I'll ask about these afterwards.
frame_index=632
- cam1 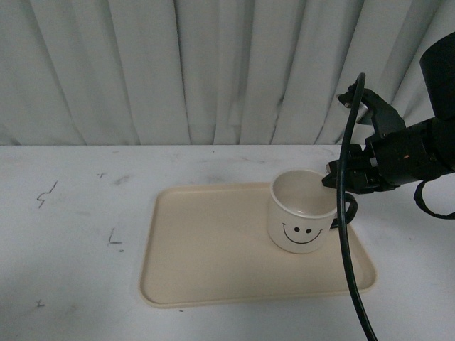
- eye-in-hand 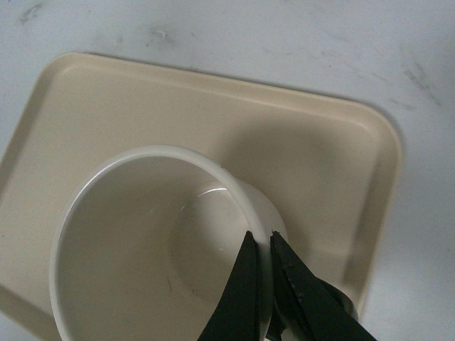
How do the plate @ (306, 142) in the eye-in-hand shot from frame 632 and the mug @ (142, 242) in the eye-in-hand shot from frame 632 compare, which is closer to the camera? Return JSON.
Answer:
{"answer": "mug"}
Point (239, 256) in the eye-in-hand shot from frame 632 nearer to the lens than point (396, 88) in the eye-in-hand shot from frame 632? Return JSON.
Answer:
{"answer": true}
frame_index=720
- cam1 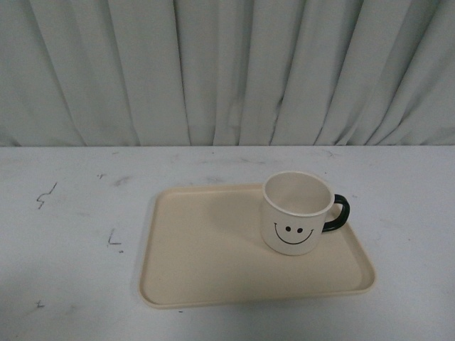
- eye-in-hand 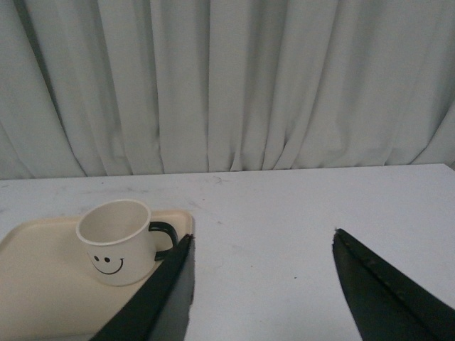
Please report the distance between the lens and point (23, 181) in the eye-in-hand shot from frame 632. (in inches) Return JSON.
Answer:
{"answer_in": 9.9}
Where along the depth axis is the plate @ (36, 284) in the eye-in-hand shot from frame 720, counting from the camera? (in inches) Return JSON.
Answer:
{"answer_in": 15.4}
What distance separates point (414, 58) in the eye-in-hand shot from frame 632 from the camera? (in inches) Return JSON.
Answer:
{"answer_in": 6.9}
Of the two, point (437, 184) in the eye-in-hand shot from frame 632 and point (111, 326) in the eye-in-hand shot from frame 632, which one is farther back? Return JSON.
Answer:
{"answer": "point (437, 184) in the eye-in-hand shot from frame 632"}
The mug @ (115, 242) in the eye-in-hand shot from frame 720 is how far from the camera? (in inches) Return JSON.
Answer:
{"answer_in": 13.0}
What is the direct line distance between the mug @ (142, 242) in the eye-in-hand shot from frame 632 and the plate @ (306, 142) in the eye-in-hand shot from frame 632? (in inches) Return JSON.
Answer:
{"answer_in": 4.6}
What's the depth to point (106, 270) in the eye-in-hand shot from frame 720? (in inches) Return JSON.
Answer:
{"answer_in": 14.0}
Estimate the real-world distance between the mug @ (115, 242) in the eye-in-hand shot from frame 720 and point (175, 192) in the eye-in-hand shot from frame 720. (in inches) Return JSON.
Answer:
{"answer_in": 10.1}
